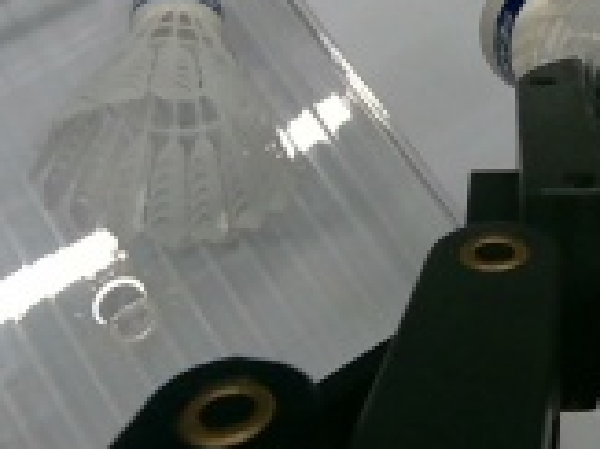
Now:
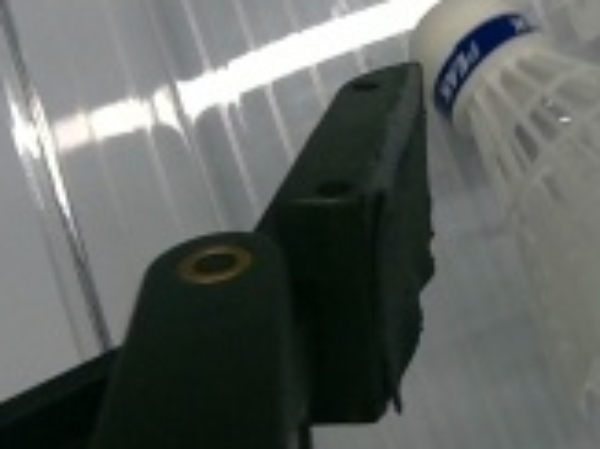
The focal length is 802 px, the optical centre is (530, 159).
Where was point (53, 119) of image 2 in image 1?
out of view
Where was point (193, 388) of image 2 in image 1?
on the gripper
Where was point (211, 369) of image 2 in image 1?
on the gripper
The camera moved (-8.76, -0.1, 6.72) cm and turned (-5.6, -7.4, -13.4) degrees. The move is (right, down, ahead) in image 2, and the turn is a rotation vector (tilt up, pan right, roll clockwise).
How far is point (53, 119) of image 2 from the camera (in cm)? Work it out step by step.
Match in image 1: out of view, so can't triangulate
Depth ~ 17.0 cm
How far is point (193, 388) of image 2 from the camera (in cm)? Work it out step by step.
Match in image 1: it moves with the camera, so can't triangulate
Depth ~ 6.1 cm
